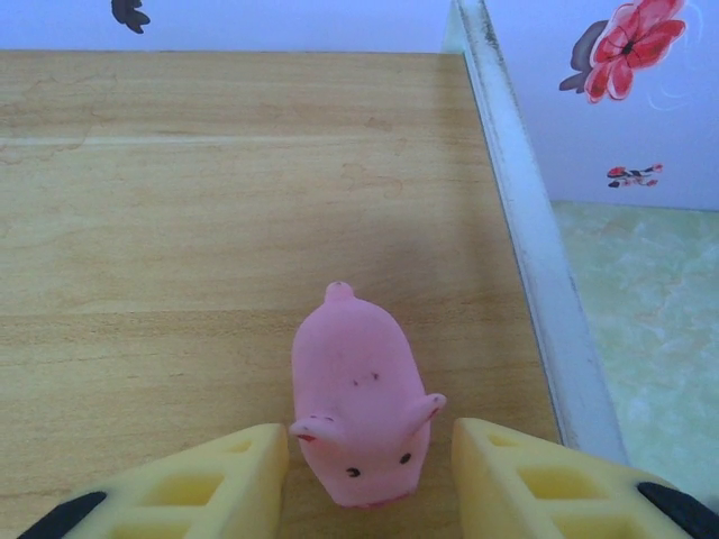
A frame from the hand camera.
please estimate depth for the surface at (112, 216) 0.143 metres
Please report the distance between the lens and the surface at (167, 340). 0.123 metres
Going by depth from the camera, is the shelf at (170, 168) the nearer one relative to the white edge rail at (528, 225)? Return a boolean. False
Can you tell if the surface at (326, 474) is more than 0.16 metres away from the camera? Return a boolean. False
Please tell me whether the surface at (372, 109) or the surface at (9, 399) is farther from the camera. The surface at (372, 109)
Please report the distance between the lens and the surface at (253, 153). 0.159 metres
